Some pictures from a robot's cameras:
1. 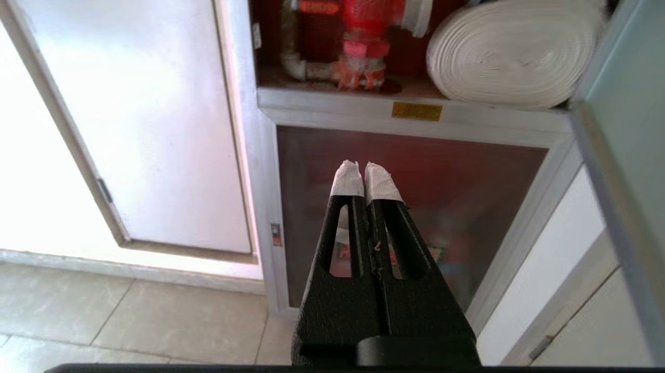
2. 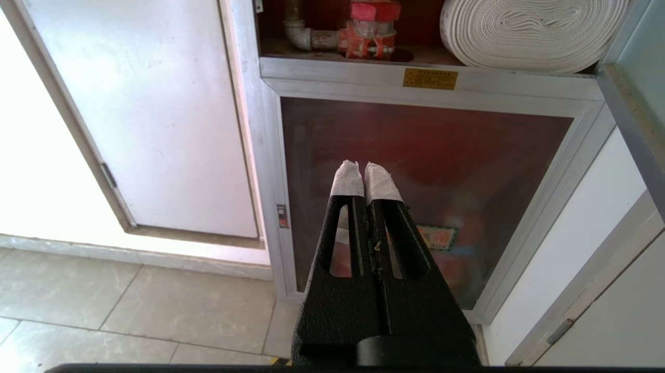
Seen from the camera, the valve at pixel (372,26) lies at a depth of sixty centimetres.
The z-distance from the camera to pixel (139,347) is one hundred eighteen centimetres.
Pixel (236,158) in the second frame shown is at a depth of one hundred six centimetres.
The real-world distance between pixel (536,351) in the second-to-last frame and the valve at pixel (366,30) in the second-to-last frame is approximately eighty-three centimetres.
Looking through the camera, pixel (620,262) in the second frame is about sixty-four centimetres away.
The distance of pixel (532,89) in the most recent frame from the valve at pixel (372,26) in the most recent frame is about thirty centimetres.
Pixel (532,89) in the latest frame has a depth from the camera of fifty-eight centimetres.
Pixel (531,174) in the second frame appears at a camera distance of seventy centimetres.
